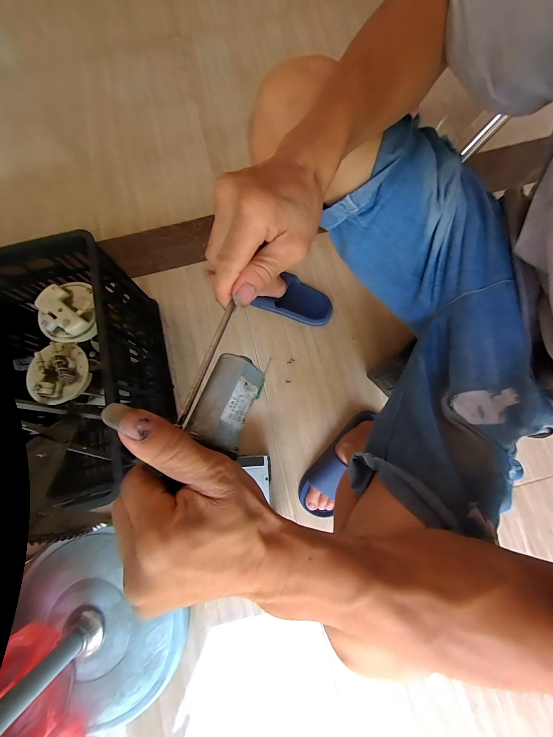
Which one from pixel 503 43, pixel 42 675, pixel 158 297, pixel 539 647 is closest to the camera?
pixel 539 647

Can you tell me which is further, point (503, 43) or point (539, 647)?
point (503, 43)

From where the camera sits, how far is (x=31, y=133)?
1.131 m

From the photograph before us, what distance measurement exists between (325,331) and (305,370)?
0.407 ft

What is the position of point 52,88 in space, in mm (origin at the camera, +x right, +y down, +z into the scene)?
(-858, -1076, 1029)

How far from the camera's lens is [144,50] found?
28.01 inches

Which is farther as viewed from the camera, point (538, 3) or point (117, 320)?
point (117, 320)

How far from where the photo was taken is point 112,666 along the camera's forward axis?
1.767 feet

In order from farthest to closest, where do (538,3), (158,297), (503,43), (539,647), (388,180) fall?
(158,297), (388,180), (503,43), (538,3), (539,647)

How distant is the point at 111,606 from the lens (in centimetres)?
56.4

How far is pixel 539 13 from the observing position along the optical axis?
18.9cm

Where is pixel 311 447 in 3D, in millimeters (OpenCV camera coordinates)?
(88, 202, 682)

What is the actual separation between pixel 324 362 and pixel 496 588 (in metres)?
0.586

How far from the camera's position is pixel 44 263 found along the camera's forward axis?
1.728 feet

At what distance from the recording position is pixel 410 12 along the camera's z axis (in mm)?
221

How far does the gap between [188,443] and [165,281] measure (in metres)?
0.740

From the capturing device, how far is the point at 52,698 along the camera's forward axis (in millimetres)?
502

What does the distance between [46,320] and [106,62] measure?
2.531 feet

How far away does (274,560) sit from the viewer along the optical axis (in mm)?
163

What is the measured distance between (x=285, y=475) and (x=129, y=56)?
117.5 cm

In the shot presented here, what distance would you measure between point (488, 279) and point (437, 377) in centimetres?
13.3

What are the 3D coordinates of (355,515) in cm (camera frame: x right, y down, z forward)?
(9.4, 17.5, 31.9)

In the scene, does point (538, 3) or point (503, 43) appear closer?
point (538, 3)
